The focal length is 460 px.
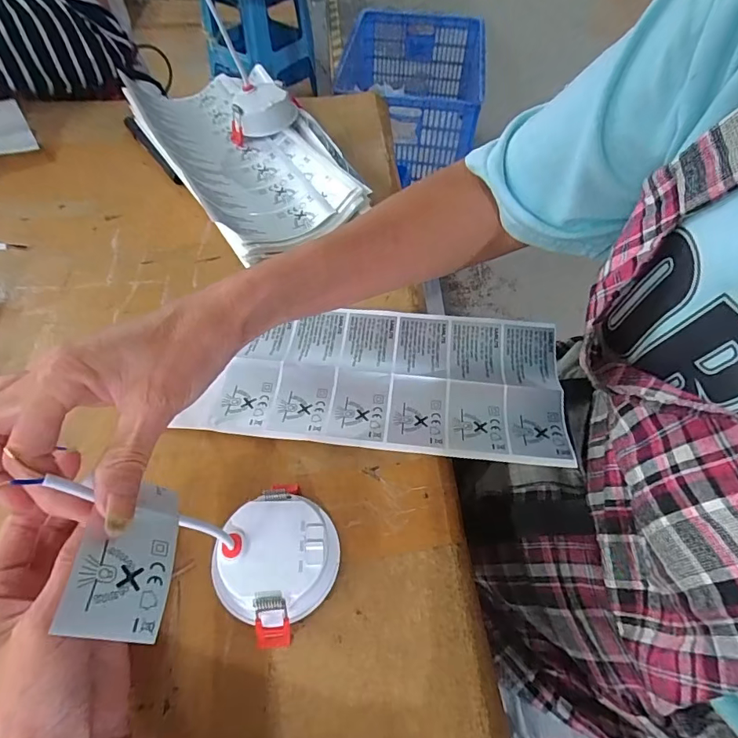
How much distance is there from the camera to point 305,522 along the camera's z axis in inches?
10.28

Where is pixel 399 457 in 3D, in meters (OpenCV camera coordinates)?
(0.021, 0.060, 0.311)

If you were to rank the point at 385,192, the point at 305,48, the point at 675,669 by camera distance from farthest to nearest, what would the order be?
the point at 305,48 → the point at 385,192 → the point at 675,669

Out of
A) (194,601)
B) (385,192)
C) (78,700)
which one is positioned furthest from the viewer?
(385,192)

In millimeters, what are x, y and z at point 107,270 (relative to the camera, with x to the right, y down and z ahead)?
(-237, -90, 414)

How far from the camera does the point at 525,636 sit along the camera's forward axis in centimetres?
34.4

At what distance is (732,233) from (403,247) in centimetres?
17.0

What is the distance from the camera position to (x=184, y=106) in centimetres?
55.1

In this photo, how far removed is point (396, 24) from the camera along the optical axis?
1862mm

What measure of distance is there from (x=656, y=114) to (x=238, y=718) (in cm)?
36.2

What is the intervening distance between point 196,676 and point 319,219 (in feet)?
1.170

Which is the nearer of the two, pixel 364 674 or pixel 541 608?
pixel 364 674

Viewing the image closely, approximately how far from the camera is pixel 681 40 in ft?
0.637

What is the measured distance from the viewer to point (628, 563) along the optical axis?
27.0 centimetres

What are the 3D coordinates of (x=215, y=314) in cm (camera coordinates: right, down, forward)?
(-7.8, -2.8, 23.1)

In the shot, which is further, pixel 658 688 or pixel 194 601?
pixel 194 601

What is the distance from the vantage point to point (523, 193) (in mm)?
297

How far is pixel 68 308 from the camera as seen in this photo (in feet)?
1.273

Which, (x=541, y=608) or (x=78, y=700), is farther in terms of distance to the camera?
(x=541, y=608)

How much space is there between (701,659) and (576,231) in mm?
242

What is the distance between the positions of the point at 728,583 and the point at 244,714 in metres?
0.232

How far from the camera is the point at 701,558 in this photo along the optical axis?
0.188m

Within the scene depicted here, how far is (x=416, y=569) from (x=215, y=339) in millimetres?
177
